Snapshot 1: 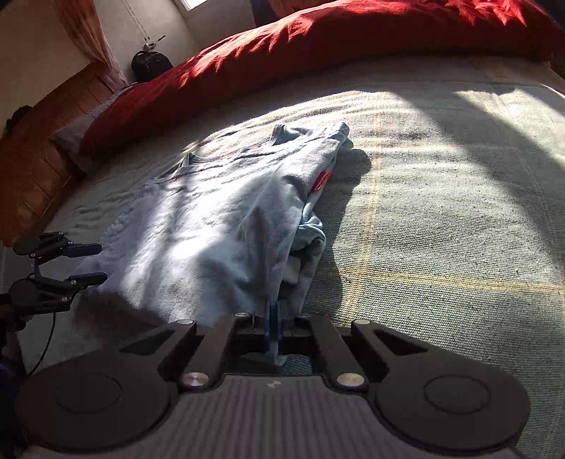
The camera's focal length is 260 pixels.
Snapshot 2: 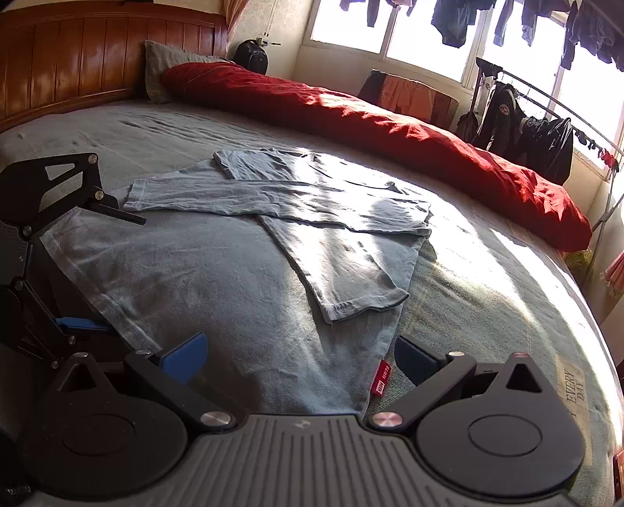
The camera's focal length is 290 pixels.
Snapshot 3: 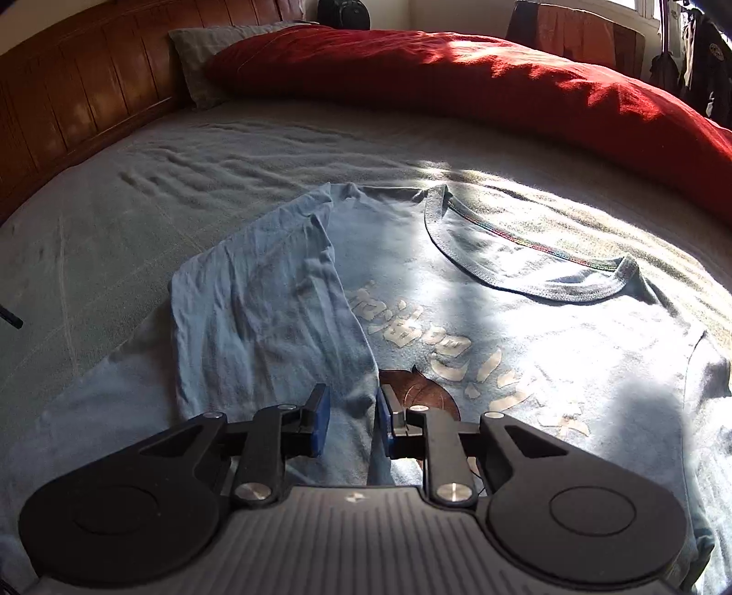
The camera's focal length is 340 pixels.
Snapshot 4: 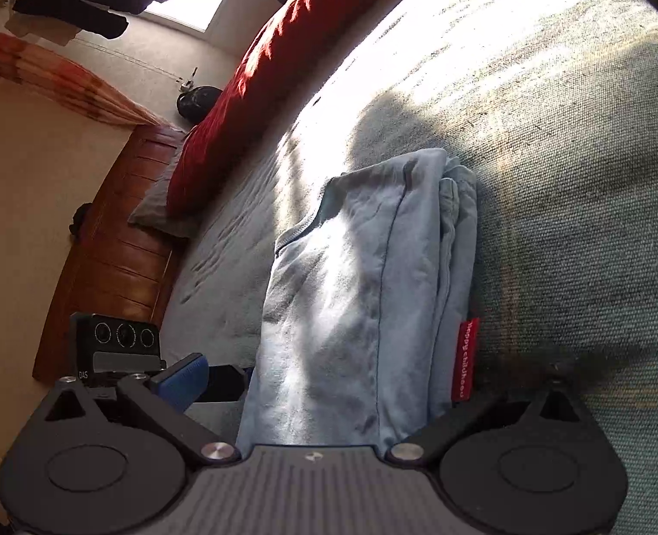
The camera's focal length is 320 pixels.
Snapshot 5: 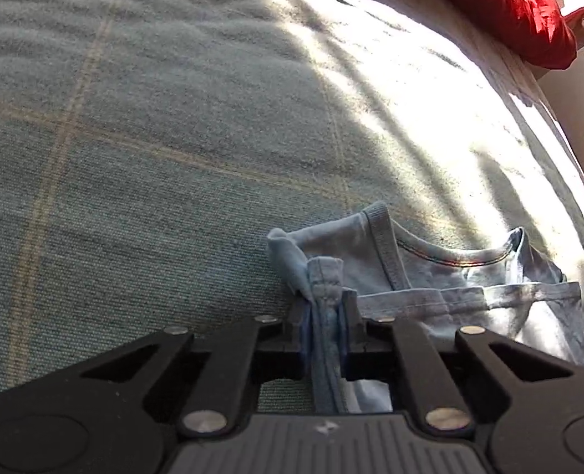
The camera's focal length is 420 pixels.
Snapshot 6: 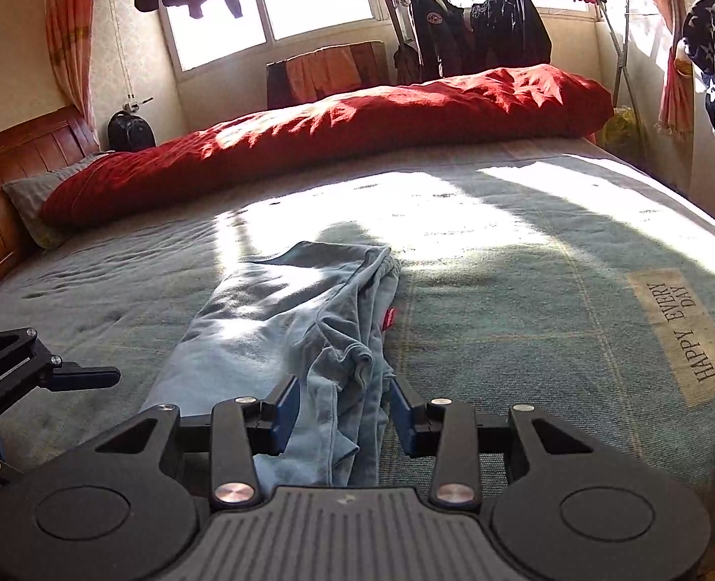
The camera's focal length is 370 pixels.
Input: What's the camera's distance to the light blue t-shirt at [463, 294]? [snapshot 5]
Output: 10.4 in
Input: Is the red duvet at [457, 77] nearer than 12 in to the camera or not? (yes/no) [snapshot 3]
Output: No
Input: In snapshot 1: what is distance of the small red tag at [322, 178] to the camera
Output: 8.8 in
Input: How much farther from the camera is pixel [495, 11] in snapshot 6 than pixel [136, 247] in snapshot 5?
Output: 55.9 in
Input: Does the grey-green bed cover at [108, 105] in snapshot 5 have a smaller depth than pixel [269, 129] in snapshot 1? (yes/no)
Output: Yes
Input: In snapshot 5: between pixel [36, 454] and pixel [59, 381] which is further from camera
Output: Pixel [59, 381]
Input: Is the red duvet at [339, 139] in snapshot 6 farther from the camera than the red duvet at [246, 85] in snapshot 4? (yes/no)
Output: Yes
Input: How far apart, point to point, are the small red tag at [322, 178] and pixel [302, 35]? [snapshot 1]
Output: 17.3 in
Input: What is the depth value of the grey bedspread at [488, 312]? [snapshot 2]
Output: 11.7 in
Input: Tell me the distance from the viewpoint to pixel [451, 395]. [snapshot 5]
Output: 2.7 in
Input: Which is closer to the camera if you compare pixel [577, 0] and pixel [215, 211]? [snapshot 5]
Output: Pixel [215, 211]
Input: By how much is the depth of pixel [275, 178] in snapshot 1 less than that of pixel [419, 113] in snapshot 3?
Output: 12.1 in
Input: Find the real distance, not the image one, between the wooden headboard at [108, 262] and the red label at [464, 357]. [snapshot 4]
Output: 61.8 in
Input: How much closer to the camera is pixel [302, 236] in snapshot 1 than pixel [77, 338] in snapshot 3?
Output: 1.9 in
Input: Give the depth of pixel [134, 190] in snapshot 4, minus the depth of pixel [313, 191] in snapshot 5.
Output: 46.3 in
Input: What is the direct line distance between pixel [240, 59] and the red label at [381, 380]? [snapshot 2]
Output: 87.6 in
